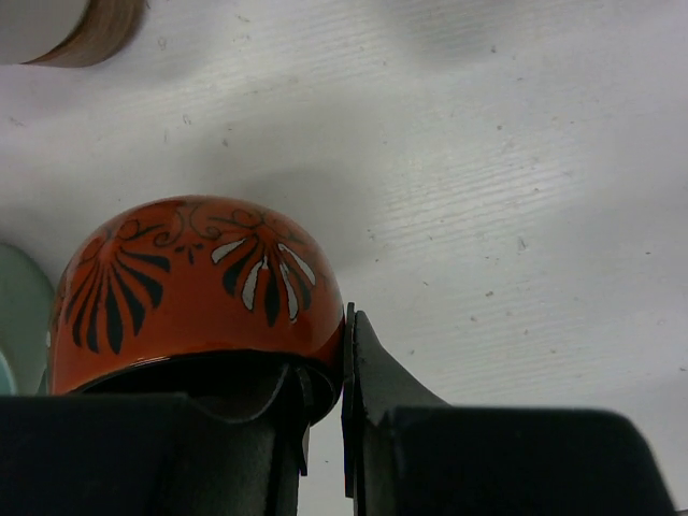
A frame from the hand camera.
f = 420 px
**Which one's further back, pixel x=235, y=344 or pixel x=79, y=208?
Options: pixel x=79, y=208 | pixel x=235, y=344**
pixel x=79, y=208

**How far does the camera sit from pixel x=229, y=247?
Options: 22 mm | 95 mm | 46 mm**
95 mm

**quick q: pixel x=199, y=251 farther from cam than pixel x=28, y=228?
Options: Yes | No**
No

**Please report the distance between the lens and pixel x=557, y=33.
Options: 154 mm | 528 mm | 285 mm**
154 mm

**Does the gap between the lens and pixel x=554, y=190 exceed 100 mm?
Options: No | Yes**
Yes

